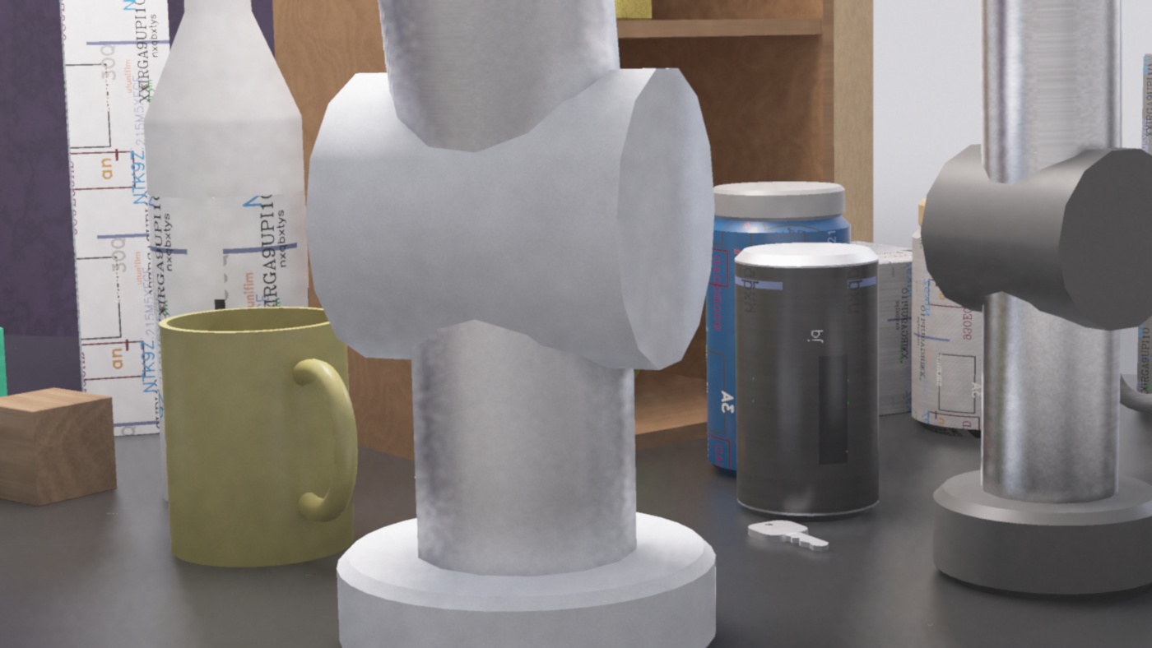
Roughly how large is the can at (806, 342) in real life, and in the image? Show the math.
Actual size ≈ 12.7 cm
Endpoints: (806, 243), (806, 521)
Size in pixels = 521 - 243 = 278 px
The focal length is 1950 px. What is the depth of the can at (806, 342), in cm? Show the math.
Depth = focal length × actual size / size in pixels = 1950 × 12.7 / 278 = 89.1 cm
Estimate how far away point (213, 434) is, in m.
0.824
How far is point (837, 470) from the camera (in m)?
0.881
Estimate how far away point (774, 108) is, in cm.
114.7
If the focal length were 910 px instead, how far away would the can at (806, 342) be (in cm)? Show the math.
Depth = focal length × actual size / size in pixels = 910 × 12.7 / 278 = 41.6 cm
